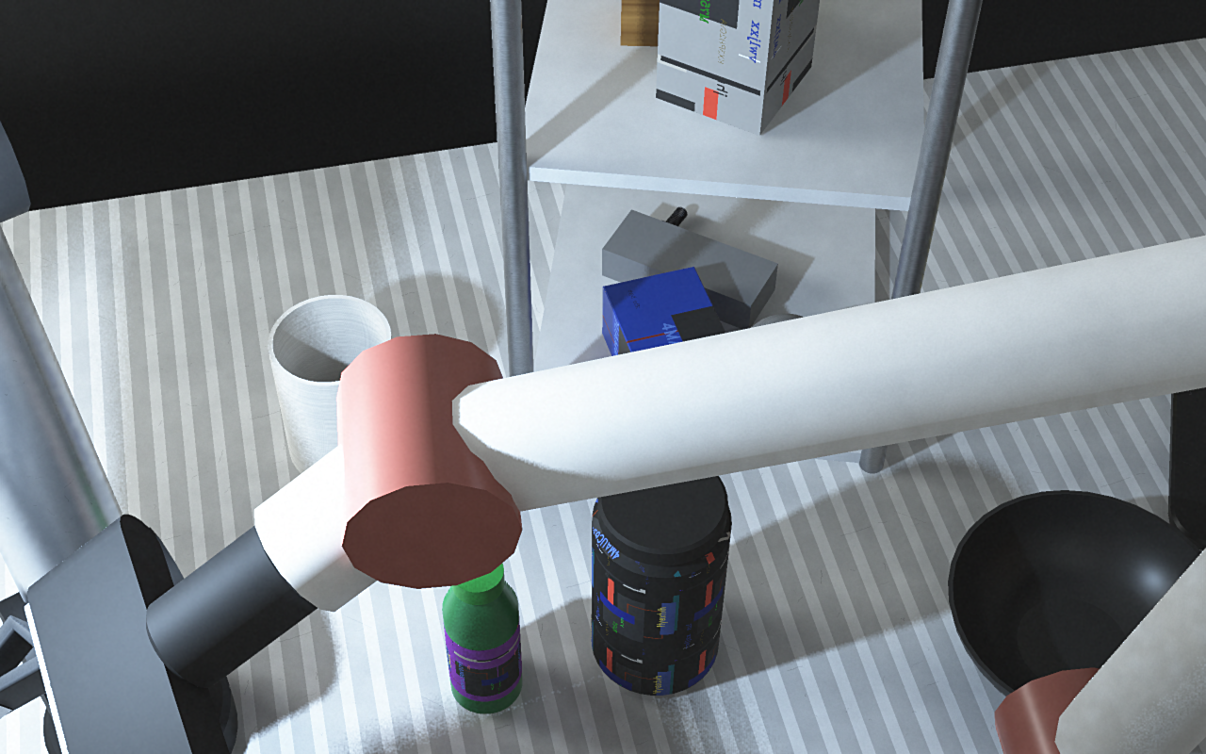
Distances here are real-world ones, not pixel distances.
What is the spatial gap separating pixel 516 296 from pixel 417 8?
0.42 metres

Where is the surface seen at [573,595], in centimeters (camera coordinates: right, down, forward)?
(-1.9, 14.0, 110.9)

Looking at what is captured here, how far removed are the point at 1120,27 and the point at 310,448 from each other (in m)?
0.90

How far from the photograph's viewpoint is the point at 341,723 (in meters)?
1.05

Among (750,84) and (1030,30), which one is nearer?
(750,84)

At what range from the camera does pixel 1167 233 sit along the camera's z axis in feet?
4.36

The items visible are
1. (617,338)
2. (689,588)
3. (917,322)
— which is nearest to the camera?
(917,322)

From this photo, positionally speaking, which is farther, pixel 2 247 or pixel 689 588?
pixel 689 588

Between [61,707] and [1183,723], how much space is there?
1.641 feet

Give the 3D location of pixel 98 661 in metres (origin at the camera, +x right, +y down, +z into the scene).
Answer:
(-0.217, 0.122, 0.744)

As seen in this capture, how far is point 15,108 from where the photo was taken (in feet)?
4.55

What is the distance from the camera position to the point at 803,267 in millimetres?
1288

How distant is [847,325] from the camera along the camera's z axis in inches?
25.85

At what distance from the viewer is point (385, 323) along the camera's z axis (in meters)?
1.12

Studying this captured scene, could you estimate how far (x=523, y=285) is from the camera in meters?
1.07

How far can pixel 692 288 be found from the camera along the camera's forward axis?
1.20m

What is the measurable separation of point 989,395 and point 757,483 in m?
0.54
